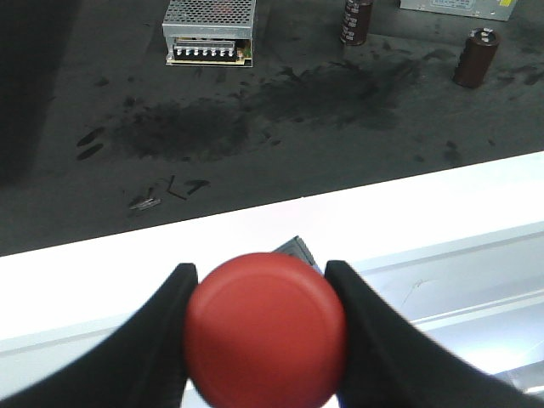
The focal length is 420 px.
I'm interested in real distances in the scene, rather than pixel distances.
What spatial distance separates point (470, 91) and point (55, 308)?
42.3 centimetres

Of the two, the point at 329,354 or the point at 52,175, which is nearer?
the point at 329,354

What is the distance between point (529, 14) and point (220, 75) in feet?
1.300

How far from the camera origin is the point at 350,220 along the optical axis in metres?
0.316

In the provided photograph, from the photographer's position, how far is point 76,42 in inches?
19.76

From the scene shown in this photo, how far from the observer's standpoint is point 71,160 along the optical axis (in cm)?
38.5

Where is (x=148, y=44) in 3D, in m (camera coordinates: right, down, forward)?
(-0.135, -0.166, 0.497)

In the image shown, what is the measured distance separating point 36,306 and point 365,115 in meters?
0.323

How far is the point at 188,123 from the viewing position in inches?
16.26

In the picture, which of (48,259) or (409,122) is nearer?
(48,259)

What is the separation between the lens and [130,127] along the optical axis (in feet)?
1.347

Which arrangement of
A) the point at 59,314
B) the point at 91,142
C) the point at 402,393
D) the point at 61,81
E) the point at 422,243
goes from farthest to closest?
the point at 61,81 → the point at 91,142 → the point at 422,243 → the point at 59,314 → the point at 402,393

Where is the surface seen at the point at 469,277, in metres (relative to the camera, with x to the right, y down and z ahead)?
(0.193, 0.086, 0.396)

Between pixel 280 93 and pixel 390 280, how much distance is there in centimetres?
21.5

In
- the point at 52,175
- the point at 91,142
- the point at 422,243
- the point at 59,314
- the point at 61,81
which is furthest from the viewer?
the point at 61,81

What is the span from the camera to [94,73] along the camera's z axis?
0.464 metres

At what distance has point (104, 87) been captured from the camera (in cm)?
45.0

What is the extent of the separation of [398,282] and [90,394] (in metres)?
0.343

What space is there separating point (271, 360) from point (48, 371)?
1.027 ft

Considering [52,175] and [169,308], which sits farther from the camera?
[52,175]

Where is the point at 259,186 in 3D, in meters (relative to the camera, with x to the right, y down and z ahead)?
(-0.003, 0.001, 0.363)

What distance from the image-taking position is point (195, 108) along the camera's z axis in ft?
1.399

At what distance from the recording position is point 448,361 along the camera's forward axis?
7.3 cm
